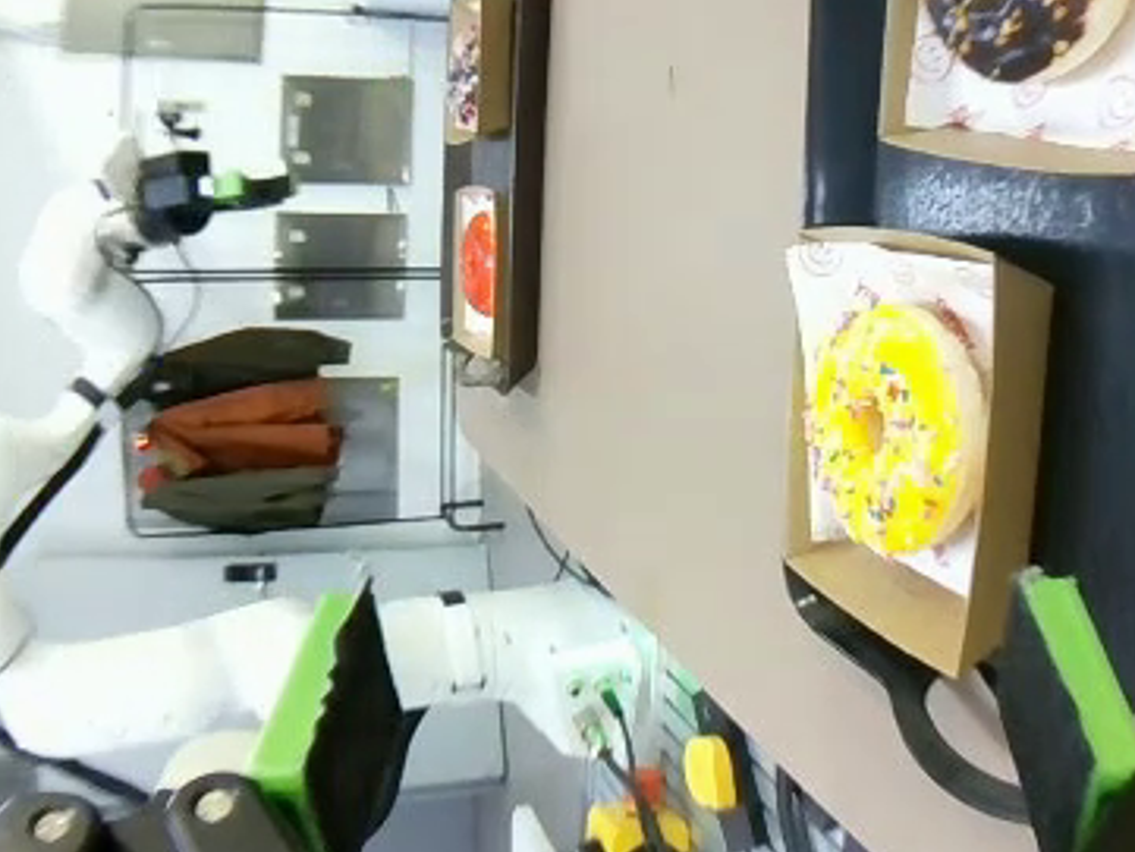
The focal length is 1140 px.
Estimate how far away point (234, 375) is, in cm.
404.5
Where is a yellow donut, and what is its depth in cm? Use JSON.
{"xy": [900, 410], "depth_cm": 39.8}
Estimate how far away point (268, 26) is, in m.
4.223
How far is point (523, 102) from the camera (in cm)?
90.4
